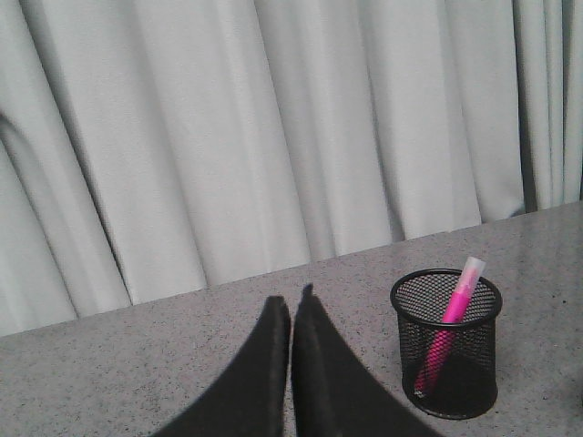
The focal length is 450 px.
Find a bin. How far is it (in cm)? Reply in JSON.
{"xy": [474, 383], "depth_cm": 37.4}
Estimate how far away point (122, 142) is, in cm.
56.4
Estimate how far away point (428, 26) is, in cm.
60.7
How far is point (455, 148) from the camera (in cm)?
67.0
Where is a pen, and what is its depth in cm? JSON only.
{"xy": [453, 310], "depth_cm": 39.0}
